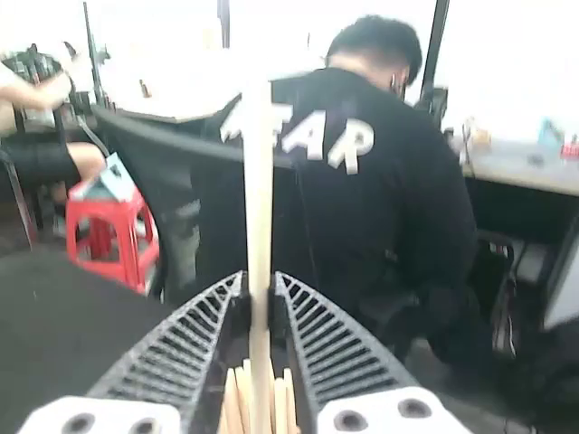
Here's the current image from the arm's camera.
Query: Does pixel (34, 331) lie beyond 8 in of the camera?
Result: yes
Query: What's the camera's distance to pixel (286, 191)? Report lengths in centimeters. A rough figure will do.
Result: It's about 54 cm away.
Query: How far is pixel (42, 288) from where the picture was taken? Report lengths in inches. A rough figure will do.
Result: Looks like 21 in.
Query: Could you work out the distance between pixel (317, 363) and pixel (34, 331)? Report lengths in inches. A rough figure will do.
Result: I'd say 19 in.
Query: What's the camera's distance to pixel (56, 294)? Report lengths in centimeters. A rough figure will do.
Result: Approximately 52 cm.
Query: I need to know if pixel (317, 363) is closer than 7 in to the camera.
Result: yes
